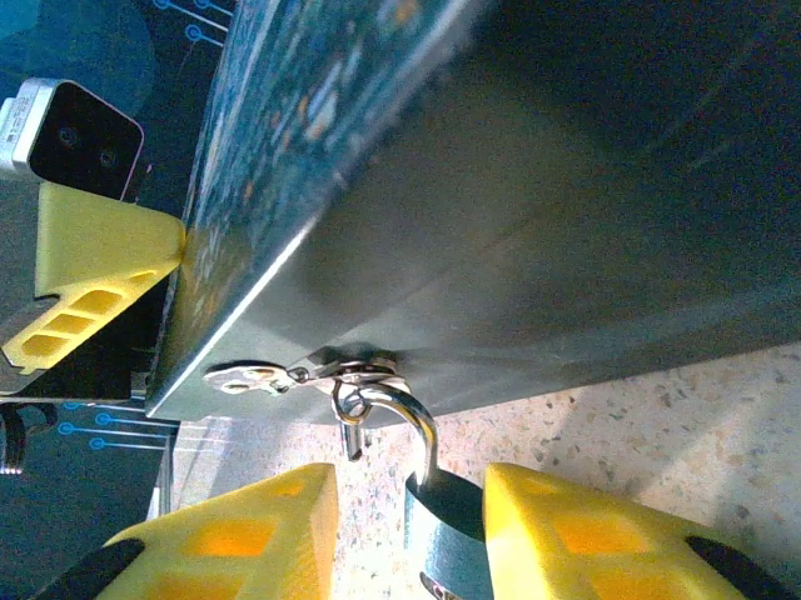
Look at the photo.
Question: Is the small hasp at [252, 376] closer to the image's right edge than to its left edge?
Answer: No

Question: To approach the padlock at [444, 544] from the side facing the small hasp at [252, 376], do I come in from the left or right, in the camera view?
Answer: Left

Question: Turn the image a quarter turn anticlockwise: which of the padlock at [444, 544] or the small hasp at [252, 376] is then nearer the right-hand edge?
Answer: The padlock

